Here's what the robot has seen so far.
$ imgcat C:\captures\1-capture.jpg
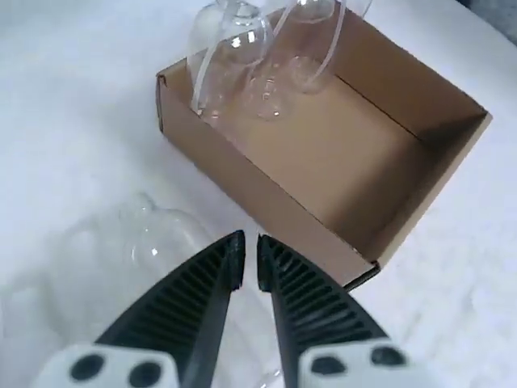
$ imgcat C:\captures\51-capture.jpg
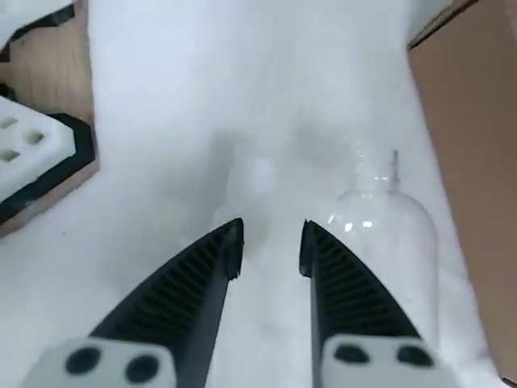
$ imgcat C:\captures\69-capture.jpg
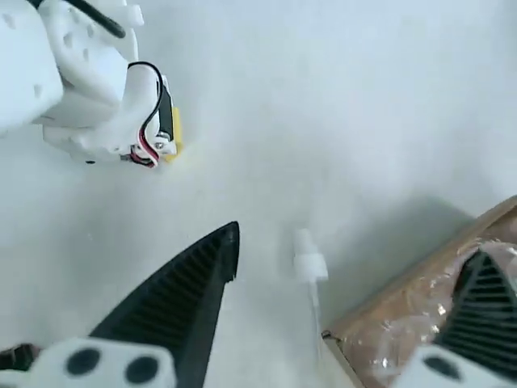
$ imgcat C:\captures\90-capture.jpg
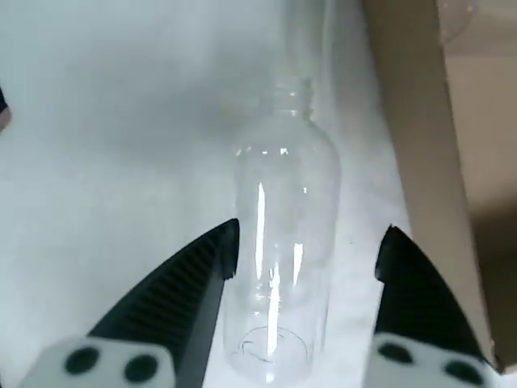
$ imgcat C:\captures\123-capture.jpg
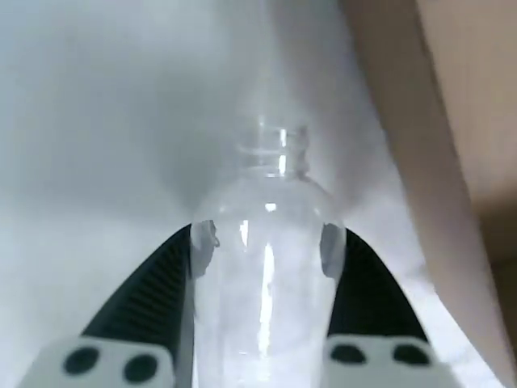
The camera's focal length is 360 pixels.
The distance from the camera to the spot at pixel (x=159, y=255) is 112 mm.
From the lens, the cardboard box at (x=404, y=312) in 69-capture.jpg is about 241 mm away.
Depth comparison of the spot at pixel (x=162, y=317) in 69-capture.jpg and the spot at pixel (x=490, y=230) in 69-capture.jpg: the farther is the spot at pixel (x=490, y=230) in 69-capture.jpg.
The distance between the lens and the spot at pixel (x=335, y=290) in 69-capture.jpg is 258 mm.
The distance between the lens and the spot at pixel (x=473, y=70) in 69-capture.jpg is 348 mm.
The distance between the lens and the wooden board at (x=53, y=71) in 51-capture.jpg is 141 mm.
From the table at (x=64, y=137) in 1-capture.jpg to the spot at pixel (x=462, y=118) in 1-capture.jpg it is 296 mm.
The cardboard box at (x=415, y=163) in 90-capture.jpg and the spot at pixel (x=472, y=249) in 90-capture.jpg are 36 mm apart.
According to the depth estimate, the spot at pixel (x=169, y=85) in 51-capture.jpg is 151 mm from the camera.
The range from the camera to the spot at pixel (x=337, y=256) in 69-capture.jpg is 267 mm.
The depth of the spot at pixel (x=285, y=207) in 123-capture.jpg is 119 mm.
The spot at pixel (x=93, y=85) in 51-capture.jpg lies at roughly 145 mm from the camera.
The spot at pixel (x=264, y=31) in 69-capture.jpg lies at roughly 352 mm from the camera.
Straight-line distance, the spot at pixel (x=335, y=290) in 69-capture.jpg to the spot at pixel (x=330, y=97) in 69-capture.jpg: 167 mm.
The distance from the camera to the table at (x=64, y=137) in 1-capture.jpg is 243 mm.
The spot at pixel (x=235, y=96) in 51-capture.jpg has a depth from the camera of 157 mm.
